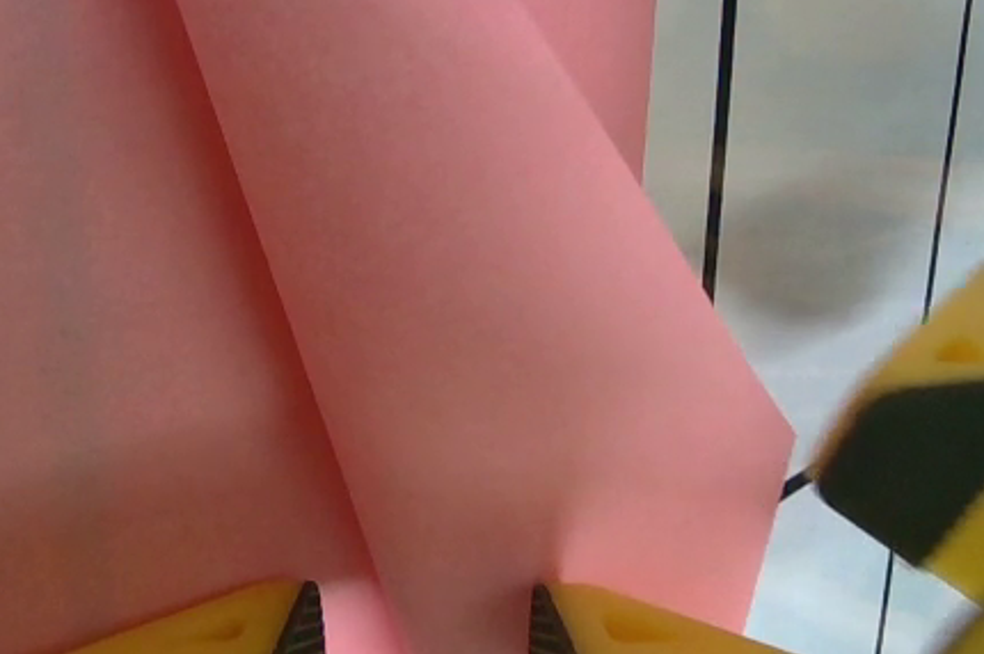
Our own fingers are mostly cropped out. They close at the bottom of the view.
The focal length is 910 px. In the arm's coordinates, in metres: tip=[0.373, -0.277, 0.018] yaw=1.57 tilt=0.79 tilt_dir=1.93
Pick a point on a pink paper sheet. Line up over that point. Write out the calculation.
Pink paper sheet: pixel (78, 424)
Spot straight below the gripper: (421, 620)
Gap right in the image ≈ -0.031 m
Gap up in the image ≈ 0.027 m
Image right, in the arm's axes = (cos(yaw), sin(yaw)) = (cos(1.57), sin(1.57)) = (0.001, 1.000)
Image up, in the arm's axes = (-sin(yaw), cos(yaw)) = (-1.000, 0.001)
Move = gap right * image right + gap up * image up = -0.031 * (0.001, 1.000) + 0.027 * (-1.000, 0.001) = (-0.027, -0.031) m
Goal = tip + move = (0.373, -0.277) + (-0.027, -0.031) = (0.346, -0.308) m
Distance to move = sqrt((-0.027)^2 + (-0.031)^2) = 0.041 m
Lined up already (within 0.02 m)? 0.041 >= 0.02, so no
